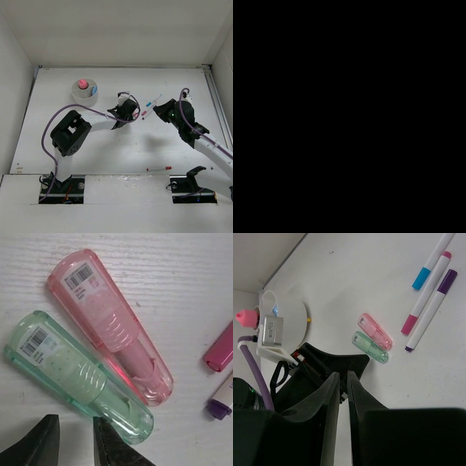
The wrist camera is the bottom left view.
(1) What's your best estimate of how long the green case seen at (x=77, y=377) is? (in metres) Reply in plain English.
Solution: That's around 0.084 metres.
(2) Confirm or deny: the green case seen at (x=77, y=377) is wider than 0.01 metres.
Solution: yes
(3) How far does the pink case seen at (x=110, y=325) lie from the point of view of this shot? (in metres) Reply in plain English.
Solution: Looks like 0.151 metres.
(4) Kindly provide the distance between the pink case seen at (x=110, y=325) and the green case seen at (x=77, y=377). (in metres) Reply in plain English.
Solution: My estimate is 0.029 metres.
